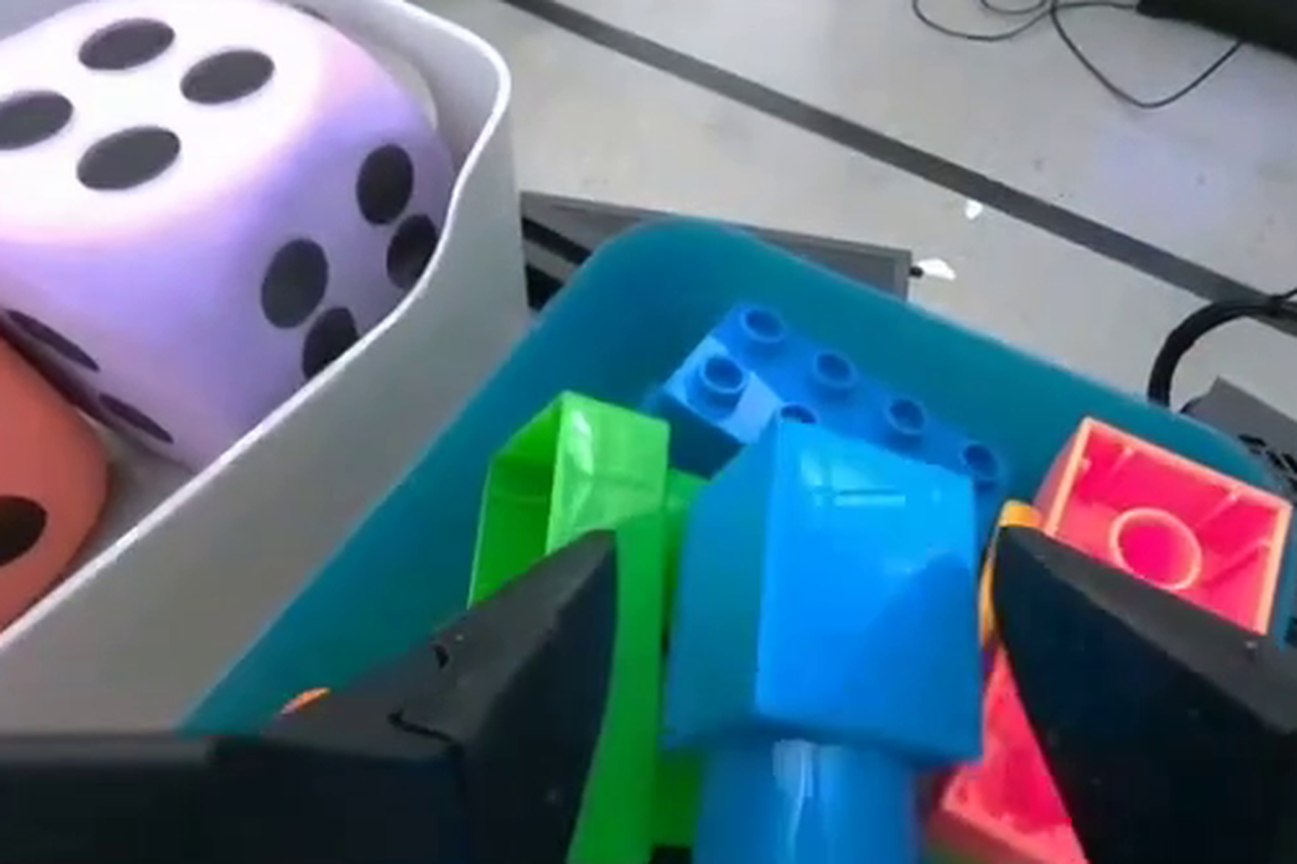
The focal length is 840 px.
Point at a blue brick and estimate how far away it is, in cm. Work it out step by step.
Position in the image: (826, 624)
Edges: (821, 740), (840, 437)
Size in the image = √((840 − 821)² + (740 − 437)²) = 304 px
Real size ≈ 3.4 cm
Depth = focal length × real size / size in the image = 840 × 3.4 / 304 = 9.4 cm
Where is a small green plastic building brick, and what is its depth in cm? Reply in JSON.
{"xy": [577, 473], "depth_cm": 10.9}
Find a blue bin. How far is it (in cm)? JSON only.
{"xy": [675, 271], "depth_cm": 16.3}
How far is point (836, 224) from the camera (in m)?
1.46
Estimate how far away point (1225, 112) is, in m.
1.65
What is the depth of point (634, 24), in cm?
178.7
